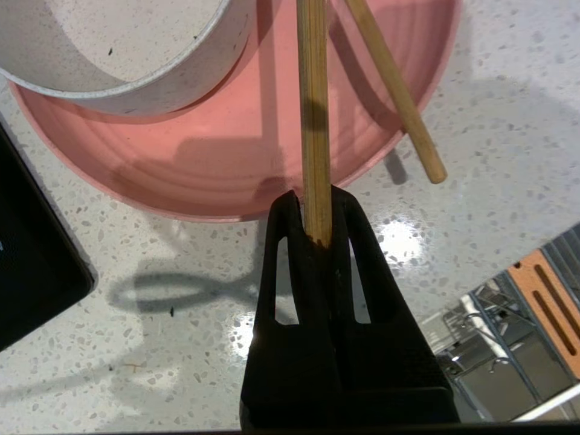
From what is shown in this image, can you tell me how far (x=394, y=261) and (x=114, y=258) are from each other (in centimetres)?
14.8

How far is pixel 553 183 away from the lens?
197 mm

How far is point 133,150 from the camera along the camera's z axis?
0.201m

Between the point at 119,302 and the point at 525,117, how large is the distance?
0.233m

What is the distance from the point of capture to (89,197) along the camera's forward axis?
0.693 ft

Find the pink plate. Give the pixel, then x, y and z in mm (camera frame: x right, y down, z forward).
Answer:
(239, 175), at (-25, -21, 196)

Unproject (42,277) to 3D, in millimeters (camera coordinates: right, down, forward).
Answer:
(-129, 31, 202)

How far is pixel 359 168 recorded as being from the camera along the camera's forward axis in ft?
0.558

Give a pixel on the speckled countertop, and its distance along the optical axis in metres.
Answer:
(505, 121), 0.201 metres

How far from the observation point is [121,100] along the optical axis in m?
0.150

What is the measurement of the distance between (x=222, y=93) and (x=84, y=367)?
162 millimetres

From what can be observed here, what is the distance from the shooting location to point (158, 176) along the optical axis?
0.197 meters

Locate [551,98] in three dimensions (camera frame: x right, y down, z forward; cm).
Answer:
(13.4, -6.1, 20.0)

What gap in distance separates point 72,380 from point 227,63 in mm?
183

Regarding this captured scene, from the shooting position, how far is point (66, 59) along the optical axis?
0.197m

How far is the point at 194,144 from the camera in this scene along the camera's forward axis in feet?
0.657
